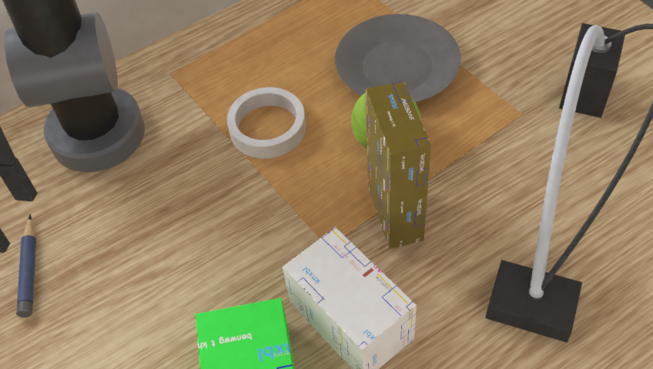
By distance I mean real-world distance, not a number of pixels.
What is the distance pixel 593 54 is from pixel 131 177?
567mm

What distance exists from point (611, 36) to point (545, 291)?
315 mm

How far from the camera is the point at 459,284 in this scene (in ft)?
2.786

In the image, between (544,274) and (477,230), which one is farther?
(477,230)

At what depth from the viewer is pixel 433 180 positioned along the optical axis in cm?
93.1

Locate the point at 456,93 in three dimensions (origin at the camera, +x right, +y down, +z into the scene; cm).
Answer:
(16.5, -11.6, 100.7)

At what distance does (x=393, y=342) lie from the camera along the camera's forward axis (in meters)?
0.778

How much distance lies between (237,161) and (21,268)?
27.4 cm

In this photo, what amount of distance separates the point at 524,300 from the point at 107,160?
51.2 cm

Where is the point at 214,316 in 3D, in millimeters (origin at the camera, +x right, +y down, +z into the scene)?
(-110, 130, 779)

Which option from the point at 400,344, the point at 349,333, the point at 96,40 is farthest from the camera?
the point at 96,40

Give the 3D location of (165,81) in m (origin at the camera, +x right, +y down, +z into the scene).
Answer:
(-0.215, -0.138, 1.053)

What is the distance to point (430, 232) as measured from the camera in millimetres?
889

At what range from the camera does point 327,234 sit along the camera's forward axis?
31.66 inches

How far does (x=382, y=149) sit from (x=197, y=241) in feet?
0.847

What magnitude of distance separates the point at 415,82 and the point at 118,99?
0.376 m

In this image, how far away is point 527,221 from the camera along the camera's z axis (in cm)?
89.0

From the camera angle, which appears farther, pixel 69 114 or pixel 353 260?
pixel 69 114

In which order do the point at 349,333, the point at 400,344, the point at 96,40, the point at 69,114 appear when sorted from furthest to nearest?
the point at 69,114
the point at 96,40
the point at 400,344
the point at 349,333

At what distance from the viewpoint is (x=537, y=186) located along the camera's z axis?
3.009 feet

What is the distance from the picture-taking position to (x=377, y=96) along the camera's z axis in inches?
30.78

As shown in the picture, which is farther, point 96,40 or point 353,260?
point 96,40

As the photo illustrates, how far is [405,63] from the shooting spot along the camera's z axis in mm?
1037
